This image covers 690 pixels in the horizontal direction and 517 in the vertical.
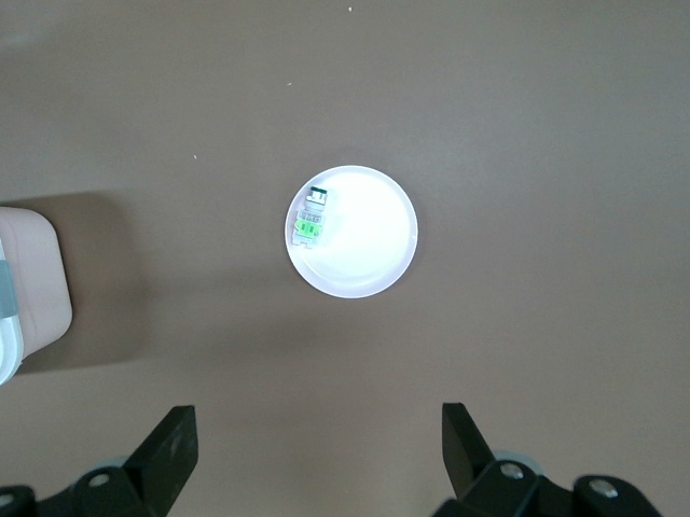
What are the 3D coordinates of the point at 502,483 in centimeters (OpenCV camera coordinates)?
(3.7, 5.4, 10.0)

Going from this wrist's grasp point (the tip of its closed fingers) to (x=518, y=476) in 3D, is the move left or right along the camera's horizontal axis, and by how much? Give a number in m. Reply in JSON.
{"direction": "right", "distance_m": 0.052}

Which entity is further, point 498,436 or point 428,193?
point 498,436

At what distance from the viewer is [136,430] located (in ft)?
2.099

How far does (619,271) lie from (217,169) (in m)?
0.592

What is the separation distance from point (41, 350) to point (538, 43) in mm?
845

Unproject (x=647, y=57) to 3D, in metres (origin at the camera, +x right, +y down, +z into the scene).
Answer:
(0.404, -0.274, 0.558)

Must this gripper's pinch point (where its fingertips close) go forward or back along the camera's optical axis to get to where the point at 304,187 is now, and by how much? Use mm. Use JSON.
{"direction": "forward", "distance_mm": 409}

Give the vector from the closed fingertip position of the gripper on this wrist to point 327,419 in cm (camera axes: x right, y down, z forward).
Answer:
(-2.0, 18.2, 46.7)

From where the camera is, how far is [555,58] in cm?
56.1

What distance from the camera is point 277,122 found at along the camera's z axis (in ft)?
1.904

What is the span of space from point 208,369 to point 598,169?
0.633 meters

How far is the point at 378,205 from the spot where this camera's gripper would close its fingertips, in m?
0.450

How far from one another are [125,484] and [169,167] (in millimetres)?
560

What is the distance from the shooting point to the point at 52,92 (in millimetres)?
582

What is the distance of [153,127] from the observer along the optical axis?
58.5 cm

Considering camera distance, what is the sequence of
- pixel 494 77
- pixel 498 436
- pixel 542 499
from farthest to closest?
pixel 498 436
pixel 494 77
pixel 542 499

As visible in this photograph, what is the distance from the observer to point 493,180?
22.93 inches

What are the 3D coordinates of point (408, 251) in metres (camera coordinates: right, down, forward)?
(0.085, -0.012, 0.588)

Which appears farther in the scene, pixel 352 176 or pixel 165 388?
pixel 165 388

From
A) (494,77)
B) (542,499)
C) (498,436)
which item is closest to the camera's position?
(542,499)

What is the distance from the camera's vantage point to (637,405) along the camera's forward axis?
61.6 cm

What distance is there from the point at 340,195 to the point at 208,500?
1.700 ft

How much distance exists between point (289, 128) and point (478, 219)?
0.294 metres

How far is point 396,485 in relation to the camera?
2.103ft

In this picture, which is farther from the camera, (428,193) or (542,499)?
(428,193)

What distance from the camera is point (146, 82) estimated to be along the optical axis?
57.7 cm
